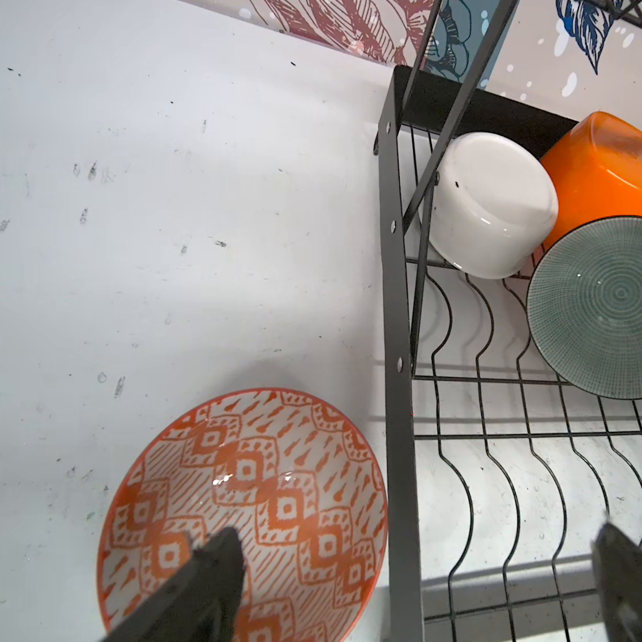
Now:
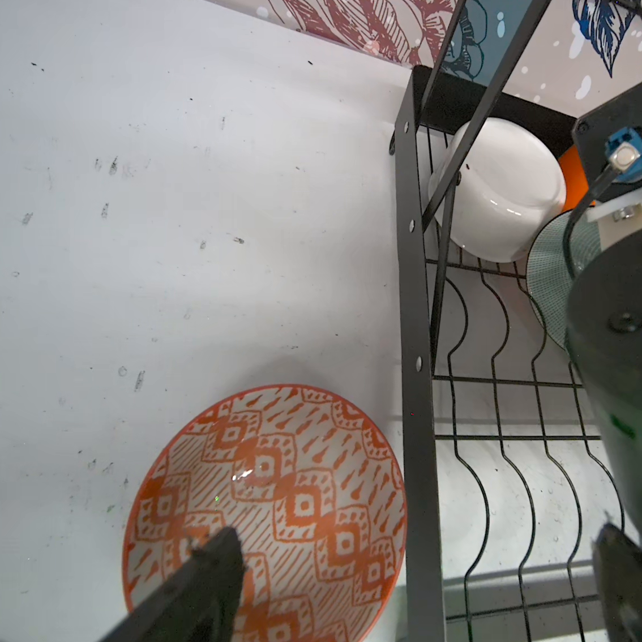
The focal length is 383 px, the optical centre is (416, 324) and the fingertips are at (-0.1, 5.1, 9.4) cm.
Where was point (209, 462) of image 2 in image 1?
[189, 468]
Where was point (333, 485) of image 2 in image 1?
[316, 487]
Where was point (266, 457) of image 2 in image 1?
[247, 461]
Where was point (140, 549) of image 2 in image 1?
[116, 556]
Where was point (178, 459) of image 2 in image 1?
[154, 465]
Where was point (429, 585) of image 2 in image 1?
[408, 585]
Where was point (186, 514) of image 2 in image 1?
[166, 520]
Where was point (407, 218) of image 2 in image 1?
[390, 219]
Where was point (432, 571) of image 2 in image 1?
[411, 571]
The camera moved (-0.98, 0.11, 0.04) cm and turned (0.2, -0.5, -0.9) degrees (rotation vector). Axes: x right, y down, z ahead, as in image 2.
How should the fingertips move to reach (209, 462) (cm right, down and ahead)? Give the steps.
Same point in image 1: (189, 468)
Lens distortion: small
Corrected for the turn = (189, 468) rotated by (-0.2, 0.5, 0.9) degrees = (191, 465)
Shift in x = 191 − 209 = -18 px
Pixels from centre = 191 − 416 = -225 px
Depth = (focal length × move right − pixels from centre × move ahead) / shift = (383 × (-0.98) − (-225) × 0.04) / (-18) = (-375.34 − (-9)) / (-18) = -366.34 / (-18) = 20.4 cm
Right of the camera ≈ -11.1 cm
Down from the camera ≈ 6.9 cm
Offset = (right, down, depth) − fingertips = (-11.1, 6.9, 20.4) − (-0.1, 5.1, 9.4) = (-11.0, 1.8, 11.0) cm
If I closed now, would that point be between the fingertips? no
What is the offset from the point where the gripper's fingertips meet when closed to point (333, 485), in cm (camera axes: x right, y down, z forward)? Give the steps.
Same point in image 1: (316, 487)
Lens distortion: small
Corrected for the turn = (316, 487) rotated by (-0.2, 0.5, 0.9) degrees = (317, 487)
Shift in x = 317 − 333 = -16 px
Pixels from centre = 317 − 416 = -99 px
Depth = (focal length × move right − pixels from centre × move ahead) / shift = (383 × (-0.98) − (-99) × 0.04) / (-16) = (-375.34 − (-3.96)) / (-16) = -371.38 / (-16) = 23.2 cm
Right of the camera ≈ -5.0 cm
Down from the camera ≈ 9.2 cm
Offset = (right, down, depth) − fingertips = (-5.0, 9.2, 23.2) − (-0.1, 5.1, 9.4) = (-4.9, 4.1, 13.8) cm
If I closed now, would that point be between the fingertips? no
